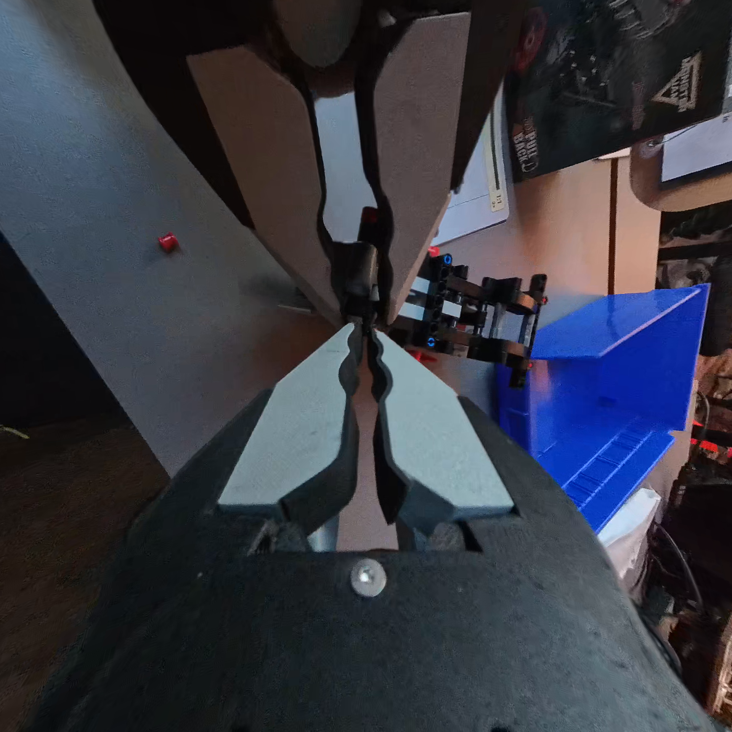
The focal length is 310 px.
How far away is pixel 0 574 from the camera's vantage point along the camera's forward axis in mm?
678

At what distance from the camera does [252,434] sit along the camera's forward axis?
0.081 meters

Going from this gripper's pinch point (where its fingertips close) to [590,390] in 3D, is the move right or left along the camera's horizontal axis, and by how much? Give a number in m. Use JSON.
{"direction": "right", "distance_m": 0.358}

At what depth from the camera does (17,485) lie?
2.201ft

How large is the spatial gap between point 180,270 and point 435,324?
5.95 inches

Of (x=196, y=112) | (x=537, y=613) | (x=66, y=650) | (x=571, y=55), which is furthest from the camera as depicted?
(x=66, y=650)

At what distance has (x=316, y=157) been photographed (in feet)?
0.289

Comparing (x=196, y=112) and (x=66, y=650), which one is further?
(x=66, y=650)

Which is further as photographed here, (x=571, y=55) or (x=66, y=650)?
(x=66, y=650)

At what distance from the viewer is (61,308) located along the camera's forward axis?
154mm

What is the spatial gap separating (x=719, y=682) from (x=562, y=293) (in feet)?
11.045

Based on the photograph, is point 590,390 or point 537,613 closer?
point 537,613

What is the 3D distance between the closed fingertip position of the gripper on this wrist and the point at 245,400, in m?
0.107

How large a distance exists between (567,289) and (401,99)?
16.15 inches

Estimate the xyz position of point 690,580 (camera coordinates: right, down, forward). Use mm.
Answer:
(485, 321, 459)

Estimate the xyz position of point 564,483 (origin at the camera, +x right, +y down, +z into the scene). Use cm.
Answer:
(25.1, 14.9, 38.8)

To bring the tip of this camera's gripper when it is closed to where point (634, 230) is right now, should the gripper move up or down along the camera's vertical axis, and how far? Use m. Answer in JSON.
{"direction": "up", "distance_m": 0.192}

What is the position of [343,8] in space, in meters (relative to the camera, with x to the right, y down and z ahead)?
(-0.006, -0.096, 0.083)

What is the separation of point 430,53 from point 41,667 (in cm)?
132.1

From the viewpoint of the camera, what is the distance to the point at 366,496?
0.930ft

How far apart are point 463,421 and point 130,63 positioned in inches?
4.58

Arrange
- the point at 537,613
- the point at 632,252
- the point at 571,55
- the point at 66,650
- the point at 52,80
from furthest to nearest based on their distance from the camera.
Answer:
the point at 66,650, the point at 632,252, the point at 571,55, the point at 52,80, the point at 537,613

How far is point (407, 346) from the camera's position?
0.609 feet

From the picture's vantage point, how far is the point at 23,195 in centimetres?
14.0

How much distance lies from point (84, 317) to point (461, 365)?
29.5 centimetres

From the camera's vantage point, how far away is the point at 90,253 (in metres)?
0.156

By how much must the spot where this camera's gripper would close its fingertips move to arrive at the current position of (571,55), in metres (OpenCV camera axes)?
(0.155, -0.220, 0.079)
